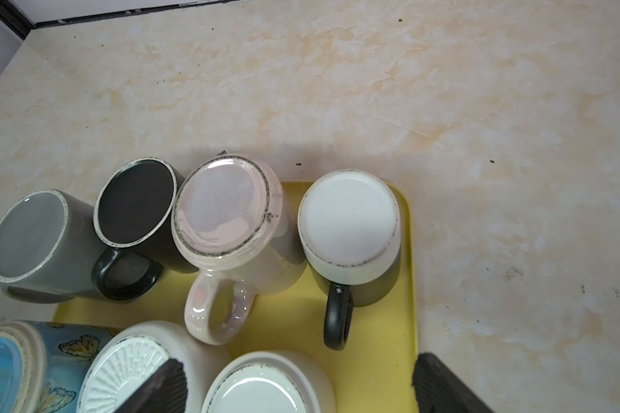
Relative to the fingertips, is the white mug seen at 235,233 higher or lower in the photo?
The white mug seen at 235,233 is higher in the photo.
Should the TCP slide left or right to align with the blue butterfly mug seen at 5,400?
Pretty sure it's left.
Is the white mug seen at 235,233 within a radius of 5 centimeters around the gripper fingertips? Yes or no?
no
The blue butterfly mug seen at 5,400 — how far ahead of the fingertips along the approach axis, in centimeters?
5.1 centimeters more.
